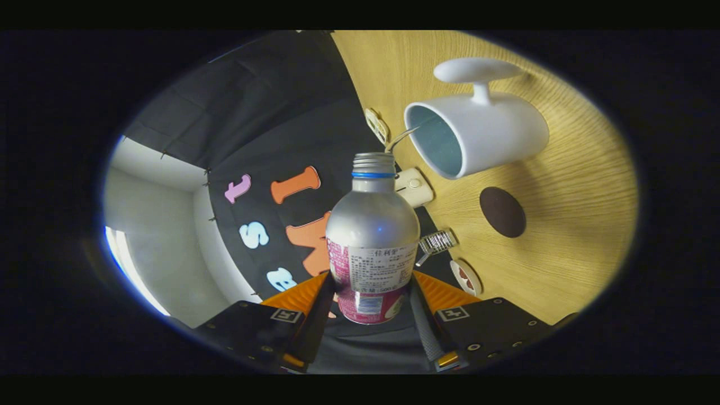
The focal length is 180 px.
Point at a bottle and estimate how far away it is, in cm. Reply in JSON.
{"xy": [373, 225], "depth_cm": 9.7}
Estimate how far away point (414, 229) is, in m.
0.107
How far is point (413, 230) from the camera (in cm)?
10.6
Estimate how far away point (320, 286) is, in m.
0.114
